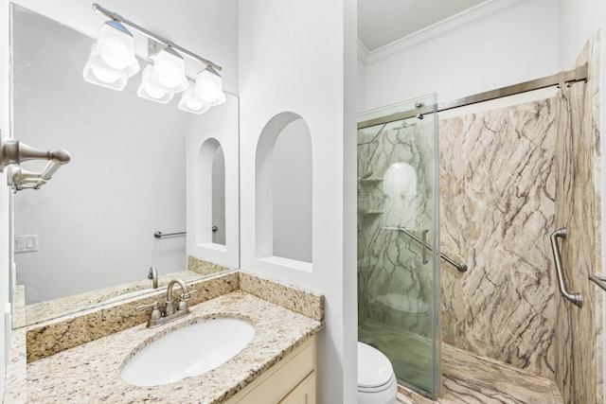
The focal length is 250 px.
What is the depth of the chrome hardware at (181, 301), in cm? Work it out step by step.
Edge pixels: (178, 278), (175, 314)
Real span: about 14.9 cm
Apparent span = sqrt((178 - 175)^2 + (314 - 278)^2) = 36 px
Distance = focal length * real span / apparent span = 250 * 14.9 / 36 = 103.5 cm
